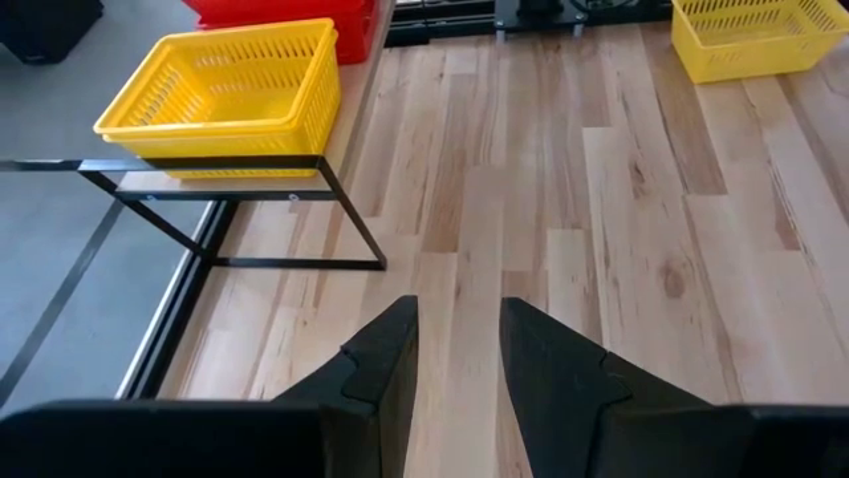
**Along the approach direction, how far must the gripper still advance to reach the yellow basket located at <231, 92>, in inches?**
12.0

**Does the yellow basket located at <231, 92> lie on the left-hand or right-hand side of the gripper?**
left

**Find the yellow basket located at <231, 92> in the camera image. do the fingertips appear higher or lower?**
lower

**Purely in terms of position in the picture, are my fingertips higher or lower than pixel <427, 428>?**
higher

